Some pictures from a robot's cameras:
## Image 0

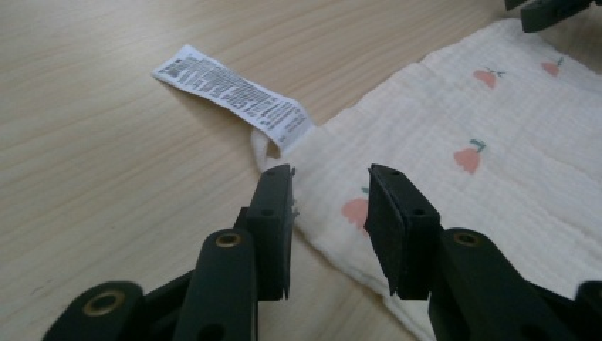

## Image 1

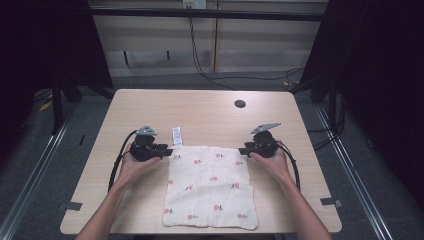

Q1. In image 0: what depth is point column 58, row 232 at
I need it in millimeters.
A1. About 118 mm

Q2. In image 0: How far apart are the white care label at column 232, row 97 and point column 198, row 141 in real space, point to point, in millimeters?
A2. About 32 mm

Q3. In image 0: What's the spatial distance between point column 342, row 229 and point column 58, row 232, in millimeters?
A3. About 115 mm

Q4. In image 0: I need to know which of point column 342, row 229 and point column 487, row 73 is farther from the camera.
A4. Point column 487, row 73

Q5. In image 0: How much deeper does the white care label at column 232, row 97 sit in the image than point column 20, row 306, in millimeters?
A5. About 60 mm

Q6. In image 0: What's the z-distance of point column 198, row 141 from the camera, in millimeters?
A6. About 151 mm

